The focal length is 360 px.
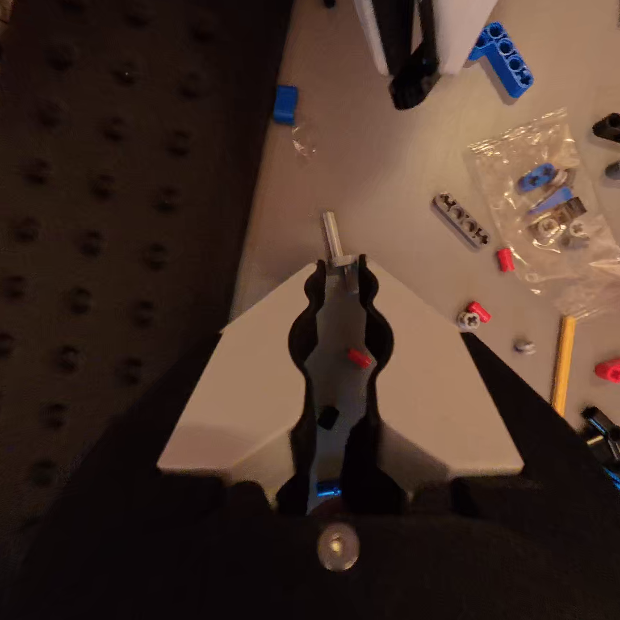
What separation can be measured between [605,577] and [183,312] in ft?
0.440

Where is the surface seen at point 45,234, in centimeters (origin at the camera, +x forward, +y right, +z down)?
(14.1, -9.6, -2.9)

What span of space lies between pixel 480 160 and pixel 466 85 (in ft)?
0.111

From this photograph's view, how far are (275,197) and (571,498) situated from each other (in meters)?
0.140

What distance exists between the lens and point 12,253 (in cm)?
14.2

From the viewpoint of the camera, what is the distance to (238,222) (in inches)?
5.79

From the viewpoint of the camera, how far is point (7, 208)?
0.463ft

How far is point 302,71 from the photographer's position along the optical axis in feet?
0.502

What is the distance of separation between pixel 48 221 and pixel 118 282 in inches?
1.31

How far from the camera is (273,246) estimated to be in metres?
0.157

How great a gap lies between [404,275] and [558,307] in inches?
2.80

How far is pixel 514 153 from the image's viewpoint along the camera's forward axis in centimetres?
14.9

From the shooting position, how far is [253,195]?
15.3 cm

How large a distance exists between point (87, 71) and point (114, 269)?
73mm

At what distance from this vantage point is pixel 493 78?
14.9 cm

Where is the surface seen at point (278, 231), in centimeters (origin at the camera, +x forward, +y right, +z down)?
(15.7, -1.3, -3.5)

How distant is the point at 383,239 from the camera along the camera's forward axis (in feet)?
0.509

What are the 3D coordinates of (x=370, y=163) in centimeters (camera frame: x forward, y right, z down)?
(15.4, 2.7, -6.5)
